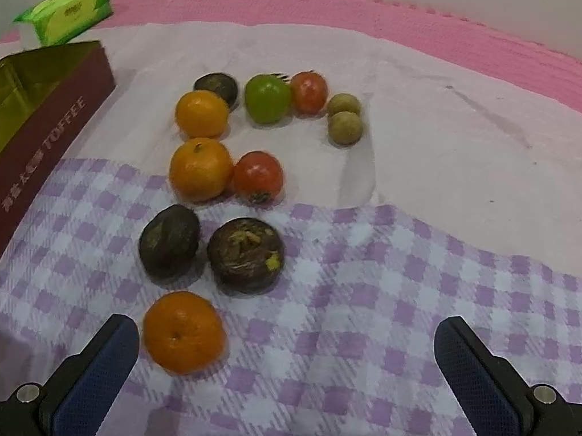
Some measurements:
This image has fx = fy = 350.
Which side edge of the image is the orange near 184,337 close to, right or left? left
Turn the image upside down: which of the red tomato near 256,172 or the orange near 184,337 would now appear higher? the orange
In 'the green fruit near 266,96 is ___ the camera than the orange near 184,337', which phrase, farther from or closer to, would make the sentence wrong? closer to
Which image direction, right or left, takes a centred tool toward the orange near 184,337? left
